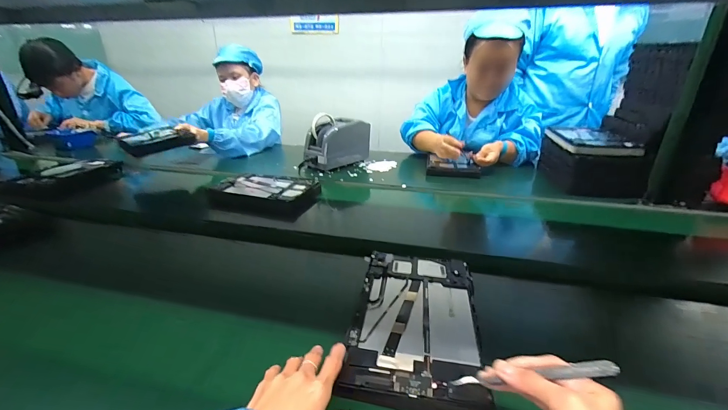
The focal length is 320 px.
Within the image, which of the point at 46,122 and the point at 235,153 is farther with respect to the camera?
the point at 46,122

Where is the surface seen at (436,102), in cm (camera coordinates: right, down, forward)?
(25.9, -36.7, 115.2)

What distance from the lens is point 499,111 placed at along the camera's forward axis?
3.569ft

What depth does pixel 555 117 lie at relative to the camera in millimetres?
1256

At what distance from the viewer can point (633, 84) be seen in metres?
0.89

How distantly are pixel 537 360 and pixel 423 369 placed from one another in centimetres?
11.6

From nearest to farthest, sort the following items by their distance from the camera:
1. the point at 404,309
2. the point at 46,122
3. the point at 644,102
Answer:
the point at 404,309
the point at 644,102
the point at 46,122

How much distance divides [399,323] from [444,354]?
2.56 inches

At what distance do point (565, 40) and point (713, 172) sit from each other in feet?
2.21

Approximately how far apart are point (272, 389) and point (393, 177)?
790 mm

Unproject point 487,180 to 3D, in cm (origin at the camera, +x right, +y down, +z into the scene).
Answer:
(40.2, -7.8, 105.2)

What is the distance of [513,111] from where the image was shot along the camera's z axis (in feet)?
3.51

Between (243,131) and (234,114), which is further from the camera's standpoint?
(234,114)

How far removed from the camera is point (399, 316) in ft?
1.33

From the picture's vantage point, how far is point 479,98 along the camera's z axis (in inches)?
43.22

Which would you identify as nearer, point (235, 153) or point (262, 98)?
point (235, 153)

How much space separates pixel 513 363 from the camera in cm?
26.5

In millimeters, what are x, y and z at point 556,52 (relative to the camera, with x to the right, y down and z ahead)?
(721, -572, 1206)

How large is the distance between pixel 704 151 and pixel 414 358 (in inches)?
34.36

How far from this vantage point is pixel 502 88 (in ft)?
3.55

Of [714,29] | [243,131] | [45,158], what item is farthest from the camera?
[45,158]

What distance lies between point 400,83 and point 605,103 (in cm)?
127.5

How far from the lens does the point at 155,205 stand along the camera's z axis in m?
1.11
